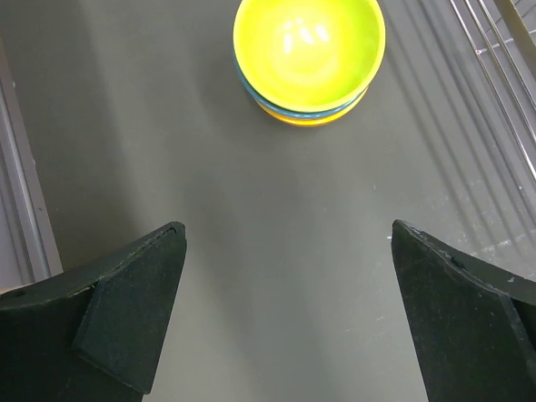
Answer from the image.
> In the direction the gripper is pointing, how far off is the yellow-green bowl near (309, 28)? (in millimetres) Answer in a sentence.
The forward offset of the yellow-green bowl near (309, 28) from the gripper's fingertips along the gripper's axis is 216 mm.
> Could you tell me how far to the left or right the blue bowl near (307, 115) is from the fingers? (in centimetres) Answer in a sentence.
The lateral shift required before the jaws line up with the blue bowl near (307, 115) is 1.6 cm to the right.
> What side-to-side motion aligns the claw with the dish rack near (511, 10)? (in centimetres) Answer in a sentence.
To be in line with the dish rack near (511, 10), the fingertips should slide 15.2 cm to the right.
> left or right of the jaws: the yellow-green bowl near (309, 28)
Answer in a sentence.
The yellow-green bowl near (309, 28) is positioned to the gripper's right.
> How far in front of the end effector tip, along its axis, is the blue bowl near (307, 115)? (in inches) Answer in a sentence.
Ignoring sideways offset, the blue bowl near (307, 115) is ahead of the fingertips along the tool axis by 5.6 in.
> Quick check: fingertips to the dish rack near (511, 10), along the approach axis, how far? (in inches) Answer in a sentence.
Only counting the approach direction, the dish rack near (511, 10) is forward of the fingertip plane by 6.5 in.
